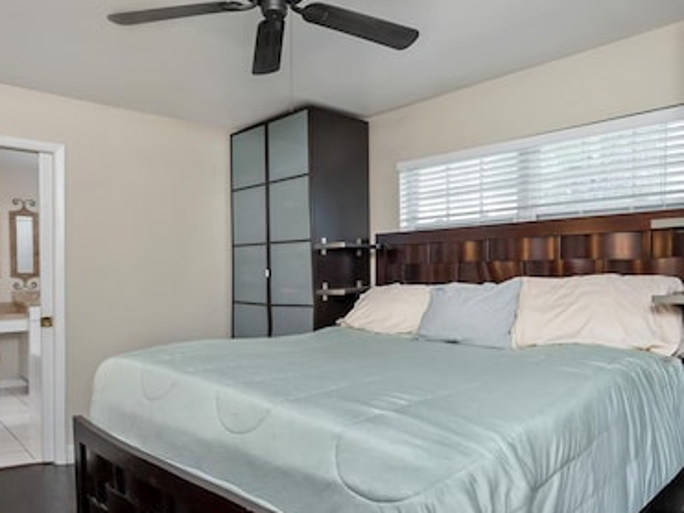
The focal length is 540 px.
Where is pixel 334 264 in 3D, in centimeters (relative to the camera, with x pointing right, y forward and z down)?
(-5, 425, 7)

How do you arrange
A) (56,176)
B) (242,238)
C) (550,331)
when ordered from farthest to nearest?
(242,238) > (56,176) > (550,331)

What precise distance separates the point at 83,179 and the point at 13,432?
2.16 meters

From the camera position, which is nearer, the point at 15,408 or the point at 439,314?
the point at 439,314

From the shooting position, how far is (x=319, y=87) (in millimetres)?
3790

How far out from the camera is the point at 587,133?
3.18 meters

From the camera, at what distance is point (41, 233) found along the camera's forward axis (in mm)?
3902

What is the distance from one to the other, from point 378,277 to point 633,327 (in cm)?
217

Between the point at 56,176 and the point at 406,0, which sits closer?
the point at 406,0

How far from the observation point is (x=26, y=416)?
16.3 ft

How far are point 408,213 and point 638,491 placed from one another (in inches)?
103

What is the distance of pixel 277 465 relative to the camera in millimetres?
1532

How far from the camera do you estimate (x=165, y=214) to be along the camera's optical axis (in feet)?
14.7

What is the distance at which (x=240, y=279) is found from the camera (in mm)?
4788

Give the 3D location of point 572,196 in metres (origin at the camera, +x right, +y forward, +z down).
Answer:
(1.43, 3.29, -0.37)

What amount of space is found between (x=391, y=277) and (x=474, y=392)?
250cm

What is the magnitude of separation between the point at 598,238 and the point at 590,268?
0.58 ft

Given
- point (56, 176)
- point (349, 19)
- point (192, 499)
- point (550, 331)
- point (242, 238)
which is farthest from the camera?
point (242, 238)

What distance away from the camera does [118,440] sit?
223cm

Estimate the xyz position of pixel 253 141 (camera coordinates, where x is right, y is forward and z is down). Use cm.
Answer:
(-74, 464, -98)

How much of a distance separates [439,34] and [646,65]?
1156 millimetres

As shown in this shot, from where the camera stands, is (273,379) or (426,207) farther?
(426,207)

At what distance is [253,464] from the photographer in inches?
63.6
